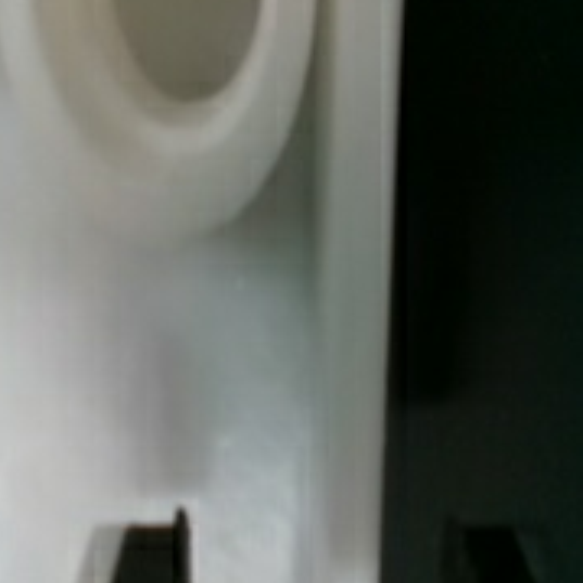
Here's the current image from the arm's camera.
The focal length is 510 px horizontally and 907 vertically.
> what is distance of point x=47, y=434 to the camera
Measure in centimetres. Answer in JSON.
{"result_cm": 9.4}
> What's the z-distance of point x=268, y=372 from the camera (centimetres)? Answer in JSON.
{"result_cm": 9.4}
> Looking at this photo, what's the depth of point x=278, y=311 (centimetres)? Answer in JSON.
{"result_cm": 9.2}
